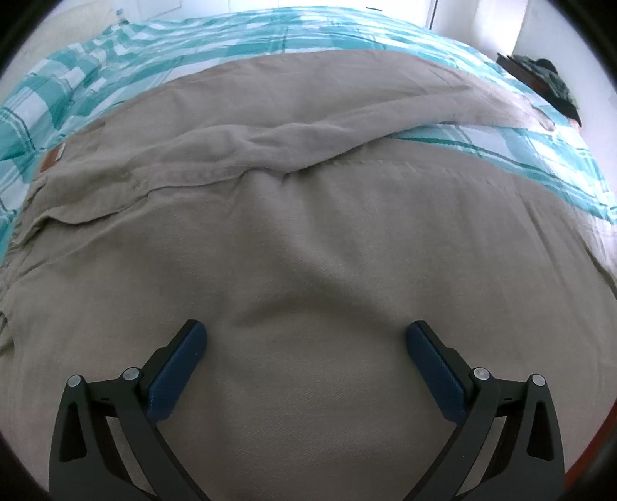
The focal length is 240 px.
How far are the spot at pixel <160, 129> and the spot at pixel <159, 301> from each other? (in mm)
164

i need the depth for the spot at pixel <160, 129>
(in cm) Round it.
16

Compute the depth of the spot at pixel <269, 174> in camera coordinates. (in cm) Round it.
12

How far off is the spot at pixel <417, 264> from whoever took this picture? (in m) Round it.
0.10

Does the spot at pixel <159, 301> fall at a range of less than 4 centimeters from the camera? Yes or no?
no

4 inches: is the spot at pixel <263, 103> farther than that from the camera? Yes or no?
yes

